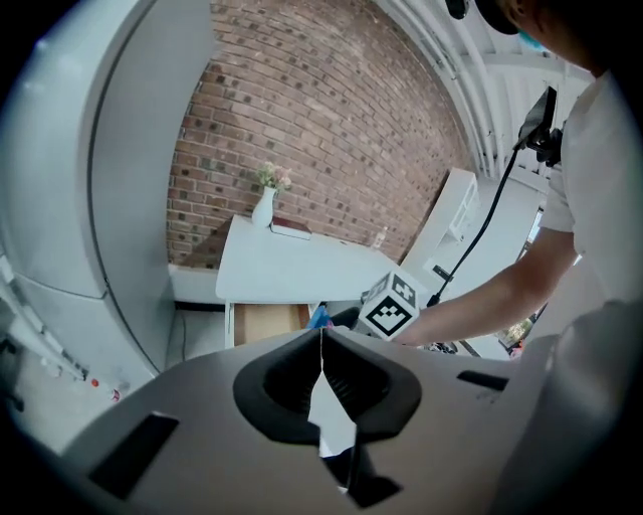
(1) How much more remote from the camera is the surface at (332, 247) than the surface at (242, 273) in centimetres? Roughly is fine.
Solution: 56 centimeters
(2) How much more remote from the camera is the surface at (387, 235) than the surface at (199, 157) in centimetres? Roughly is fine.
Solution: 96 centimeters
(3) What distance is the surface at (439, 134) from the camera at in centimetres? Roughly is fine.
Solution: 111 centimeters
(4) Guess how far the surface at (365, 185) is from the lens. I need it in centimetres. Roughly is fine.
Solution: 110 centimeters
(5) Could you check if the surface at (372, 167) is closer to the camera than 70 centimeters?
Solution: No
